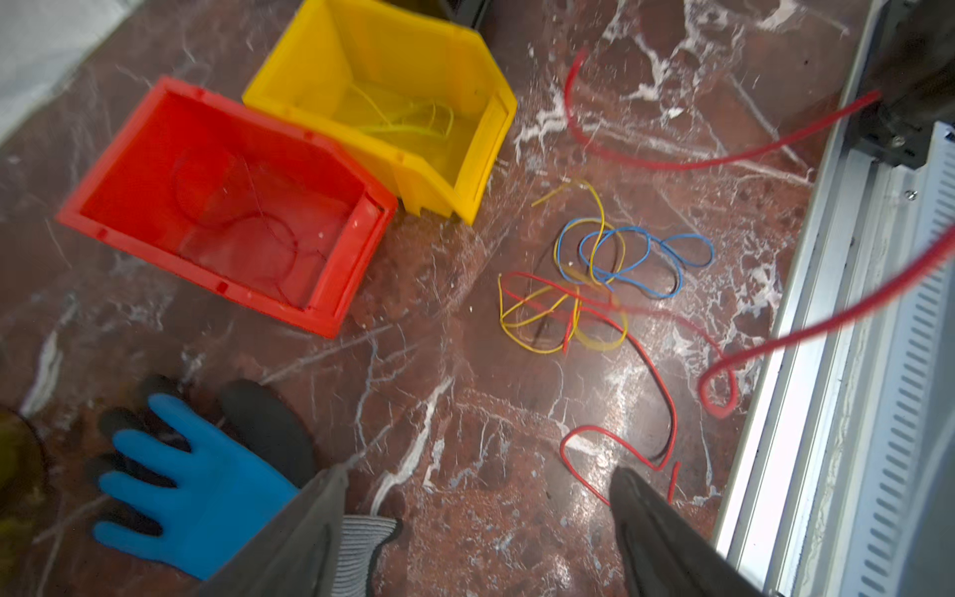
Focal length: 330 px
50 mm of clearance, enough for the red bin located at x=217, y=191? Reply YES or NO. NO
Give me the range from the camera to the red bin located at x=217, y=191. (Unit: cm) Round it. 31 cm
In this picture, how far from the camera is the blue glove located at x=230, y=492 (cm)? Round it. 23 cm
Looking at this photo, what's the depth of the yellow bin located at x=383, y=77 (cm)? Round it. 33 cm
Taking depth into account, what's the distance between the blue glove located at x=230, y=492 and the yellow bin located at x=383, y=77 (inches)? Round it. 14 in
